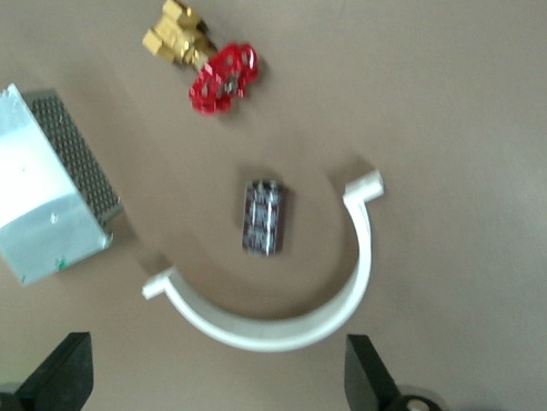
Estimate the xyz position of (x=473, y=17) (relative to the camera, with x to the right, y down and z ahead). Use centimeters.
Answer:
(11.7, -11.1, 25.6)

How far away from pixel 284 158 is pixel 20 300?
289mm

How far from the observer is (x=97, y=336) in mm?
388

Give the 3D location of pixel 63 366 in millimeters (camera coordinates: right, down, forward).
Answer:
(-63, 48, 125)

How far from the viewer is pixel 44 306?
0.388m

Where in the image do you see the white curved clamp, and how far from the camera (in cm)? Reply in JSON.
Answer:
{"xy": [274, 323], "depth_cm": 34.5}

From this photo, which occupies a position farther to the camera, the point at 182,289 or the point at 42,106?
the point at 182,289

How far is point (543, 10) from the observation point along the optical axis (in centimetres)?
25.0

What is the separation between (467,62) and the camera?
26.4cm

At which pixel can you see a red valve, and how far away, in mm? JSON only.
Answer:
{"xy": [220, 76], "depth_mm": 249}

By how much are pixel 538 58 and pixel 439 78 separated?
0.054 metres

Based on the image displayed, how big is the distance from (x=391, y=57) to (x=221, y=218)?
0.163 meters

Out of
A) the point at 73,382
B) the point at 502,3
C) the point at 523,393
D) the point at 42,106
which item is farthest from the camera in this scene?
the point at 523,393

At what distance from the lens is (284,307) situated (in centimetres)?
34.3

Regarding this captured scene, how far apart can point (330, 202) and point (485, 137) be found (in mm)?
107

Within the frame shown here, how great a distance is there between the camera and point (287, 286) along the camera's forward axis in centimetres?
33.7

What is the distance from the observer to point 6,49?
1.021 ft

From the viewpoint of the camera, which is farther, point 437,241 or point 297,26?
point 437,241

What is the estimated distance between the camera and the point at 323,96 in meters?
0.285

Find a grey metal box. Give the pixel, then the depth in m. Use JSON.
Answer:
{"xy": [26, 184], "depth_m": 0.304}
